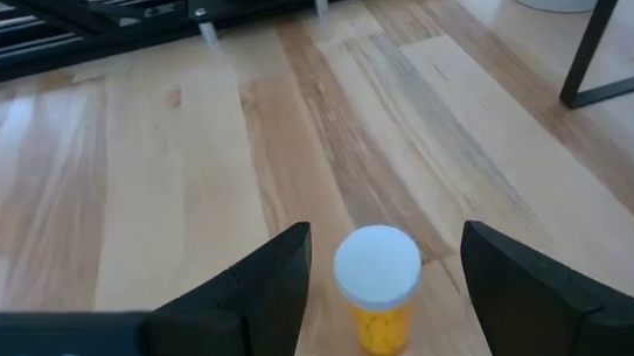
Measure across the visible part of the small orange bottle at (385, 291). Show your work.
Actual size ≈ 2.1 cm
Endpoints: (341, 291), (413, 291)
Apparent size = 413 - 341 = 72 px
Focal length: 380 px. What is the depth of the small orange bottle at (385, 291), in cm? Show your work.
Distance = focal length · actual size / apparent size = 380 · 2.1 / 72 = 11.1 cm
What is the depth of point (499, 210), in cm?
19.4
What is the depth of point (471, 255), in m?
0.10
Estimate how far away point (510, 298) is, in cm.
7.8
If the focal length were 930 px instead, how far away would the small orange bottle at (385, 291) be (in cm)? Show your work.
Distance = focal length · actual size / apparent size = 930 · 2.1 / 72 = 27.1 cm
